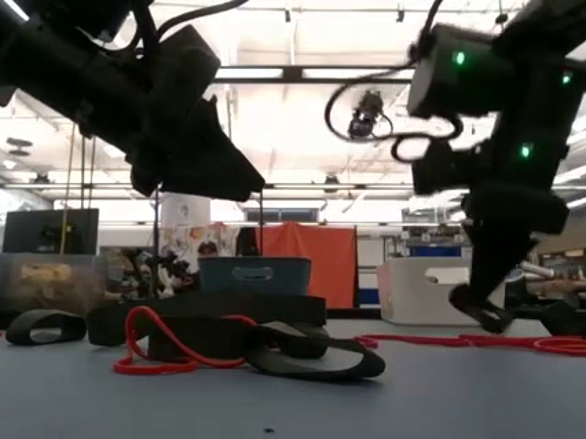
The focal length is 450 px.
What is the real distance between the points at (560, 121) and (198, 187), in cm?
29.1
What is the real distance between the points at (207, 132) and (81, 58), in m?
0.10
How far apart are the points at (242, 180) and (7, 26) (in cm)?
21.2
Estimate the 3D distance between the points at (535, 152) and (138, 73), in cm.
31.5
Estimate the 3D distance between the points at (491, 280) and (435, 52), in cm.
19.3
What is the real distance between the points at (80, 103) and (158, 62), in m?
0.07
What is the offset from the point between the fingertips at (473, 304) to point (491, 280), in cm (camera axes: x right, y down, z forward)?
0.6, -2.3, -1.8
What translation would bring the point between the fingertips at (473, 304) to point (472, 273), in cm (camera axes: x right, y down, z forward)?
-0.7, -2.9, -1.2
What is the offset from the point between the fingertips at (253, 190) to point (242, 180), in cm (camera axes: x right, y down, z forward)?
-0.9, -0.3, -3.1
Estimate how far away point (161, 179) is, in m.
0.40
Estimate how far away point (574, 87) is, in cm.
34.7
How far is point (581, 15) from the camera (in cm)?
34.2
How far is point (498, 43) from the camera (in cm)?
37.0
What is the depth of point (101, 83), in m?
0.32
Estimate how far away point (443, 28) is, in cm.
37.2
